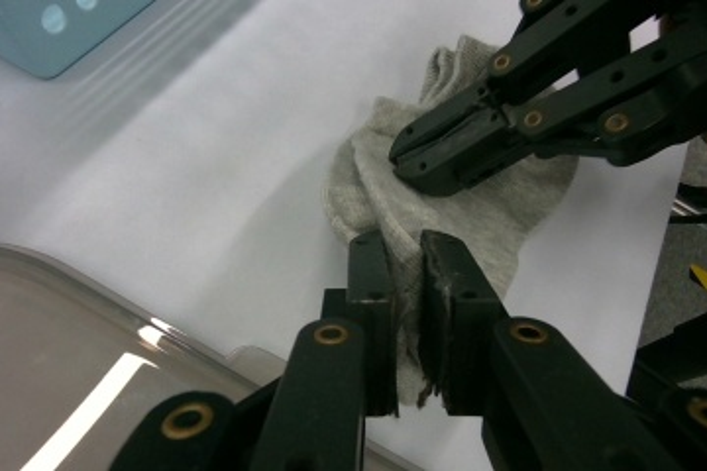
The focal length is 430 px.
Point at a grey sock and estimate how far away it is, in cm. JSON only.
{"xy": [489, 214], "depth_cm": 17.0}
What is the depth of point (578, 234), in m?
0.185
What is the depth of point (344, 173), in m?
0.161
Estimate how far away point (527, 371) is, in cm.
5.5
